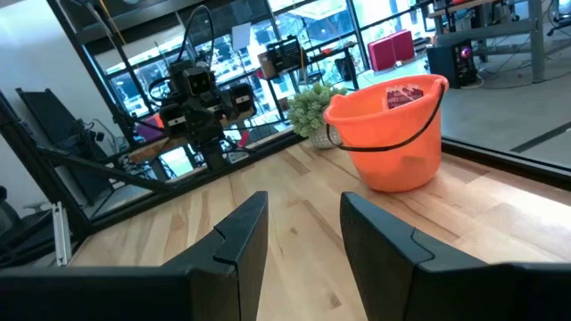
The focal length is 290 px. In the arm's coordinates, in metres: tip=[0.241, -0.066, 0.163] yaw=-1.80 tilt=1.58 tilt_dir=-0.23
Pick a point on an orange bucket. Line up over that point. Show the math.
Orange bucket: at (401, 128)
Where the gripper would land: below the image
Gap right in the image ≈ 0.110 m
Gap up in the image ≈ 0.235 m
Image right, in the arm's axes = (cos(yaw), sin(yaw)) = (cos(-1.80), sin(-1.80)) = (-0.227, -0.974)
Image up, in the arm's axes = (-sin(yaw), cos(yaw)) = (0.974, -0.227)
Move = gap right × image right + gap up × image up = 0.110 × (-0.227, -0.974) + 0.235 × (0.974, -0.227) = (0.204, -0.160) m
Goal = tip + move = (0.241, -0.066) + (0.204, -0.160) = (0.445, -0.226) m
Length of the move = √(0.204² + (-0.160)²) = 0.259 m
Lined up already (within 0.02 m)? 0.259 ≥ 0.02, so no
